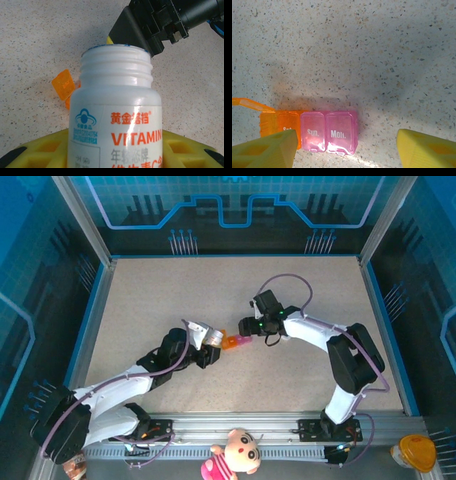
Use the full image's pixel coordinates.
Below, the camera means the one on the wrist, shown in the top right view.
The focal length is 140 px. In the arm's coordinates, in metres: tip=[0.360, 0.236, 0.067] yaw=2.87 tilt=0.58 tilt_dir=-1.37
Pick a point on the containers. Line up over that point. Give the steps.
Containers: at (319, 134)
Spot straight below the gripper: (359, 122)
Offset right in the image ≈ -0.037 m
Offset up in the image ≈ -0.011 m
Image right, in the arm's axes = (cos(yaw), sin(yaw)) = (cos(2.87), sin(2.87)) = (-0.963, 0.268)
Image up, in the arm's axes = (-sin(yaw), cos(yaw)) = (-0.268, -0.963)
Move = offset right * image right + offset up * image up = -0.037 * (-0.963, 0.268) + (-0.011) * (-0.268, -0.963) = (0.039, 0.001) m
Goal = tip + move = (0.360, 0.236) + (0.039, 0.001) = (0.399, 0.237) m
Distance to move = sqrt(0.039^2 + 0.001^2) = 0.039 m
Lined up to begin with (within 0.02 m)? 0.039 >= 0.02, so no
